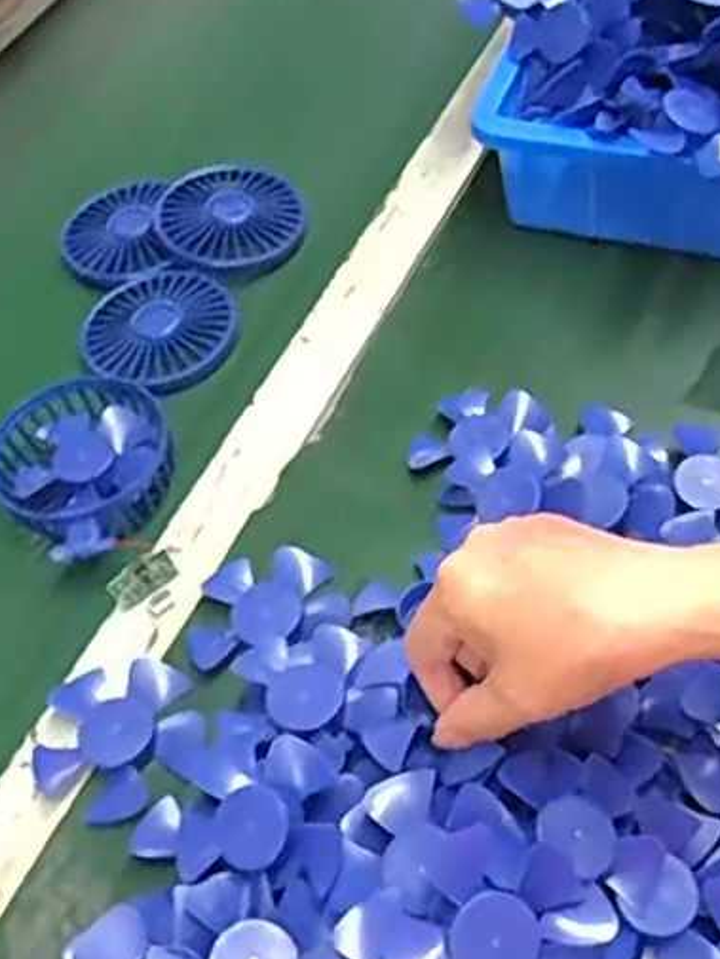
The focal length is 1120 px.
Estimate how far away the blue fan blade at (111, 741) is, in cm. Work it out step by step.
Edges: (152, 659), (91, 823)
Actual span ≈ 7.7 cm
Span in pixels = √((152 - 91)² + (823 - 659)²) = 175 px
Distance from the camera = focal length × actual span / span in pixels = 1120 × 7.7 / 175 = 49.3 cm
